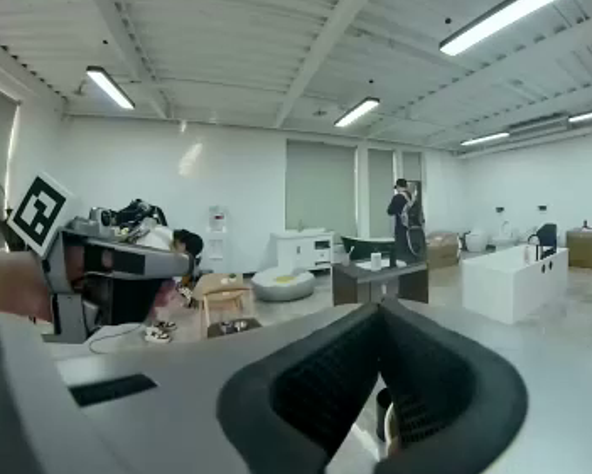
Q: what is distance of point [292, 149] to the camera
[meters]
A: 4.911
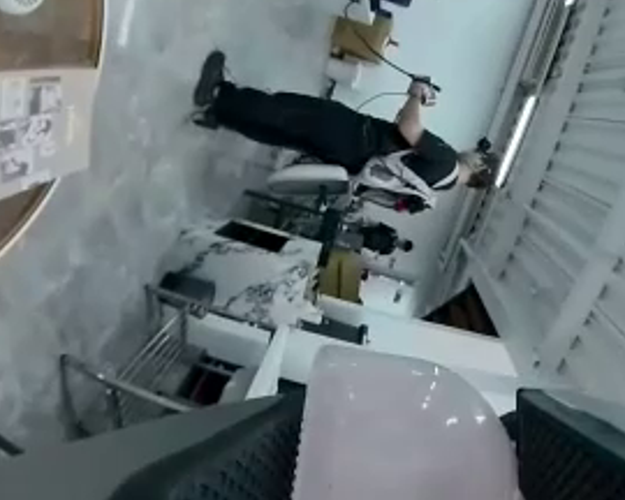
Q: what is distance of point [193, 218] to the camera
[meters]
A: 2.251
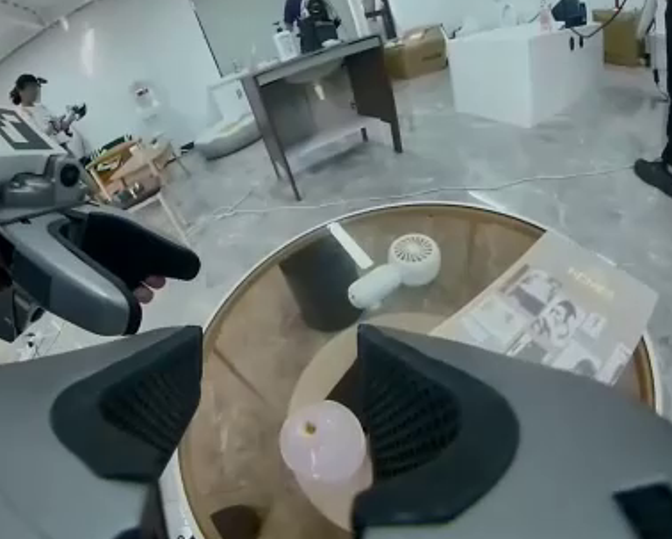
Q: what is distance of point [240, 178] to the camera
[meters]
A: 2.049
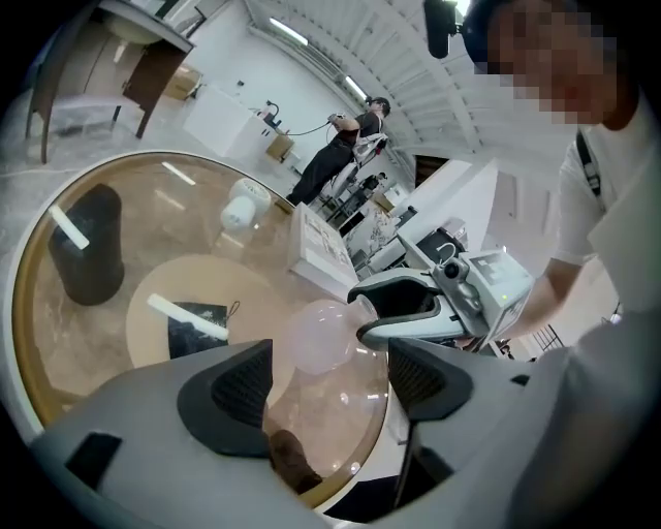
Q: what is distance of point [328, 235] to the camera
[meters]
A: 0.413
